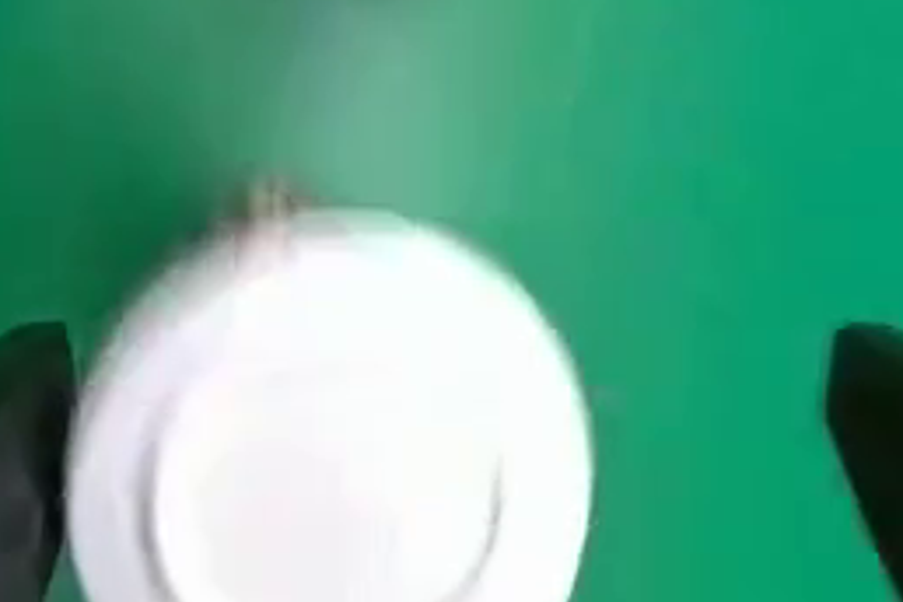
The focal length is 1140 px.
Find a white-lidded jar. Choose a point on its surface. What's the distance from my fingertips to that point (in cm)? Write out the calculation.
Where the fingertips would meet: pixel (469, 376), depth ≈ 10.9 cm
White-lidded jar: pixel (327, 467), depth ≈ 8.1 cm
Forward = object depth − fingertip depth = 8.1 − 10.9 = -2.8 cm
Right of the fingertips ≈ -1.3 cm
Down from the fingertips ≈ 0.2 cm
Total distance = √(forward² + right² + down²) = √((-2.8)² + (-1.3)² + 0.2²) = 3.1 cm
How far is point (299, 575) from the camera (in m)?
0.08
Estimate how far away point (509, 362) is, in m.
0.08
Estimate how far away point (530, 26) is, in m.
0.21
